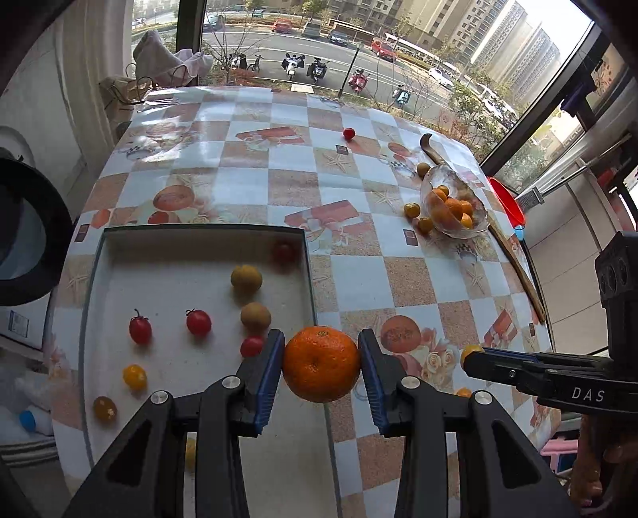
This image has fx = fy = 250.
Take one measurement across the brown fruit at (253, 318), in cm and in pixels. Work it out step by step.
Real size ≈ 2.4 cm
Opposite edges: (245, 327), (265, 307)
Apparent size = √((265 − 245)² + (327 − 307)²) = 28 px
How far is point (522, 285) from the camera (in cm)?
36.1
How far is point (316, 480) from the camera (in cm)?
16.1
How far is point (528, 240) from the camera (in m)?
1.29
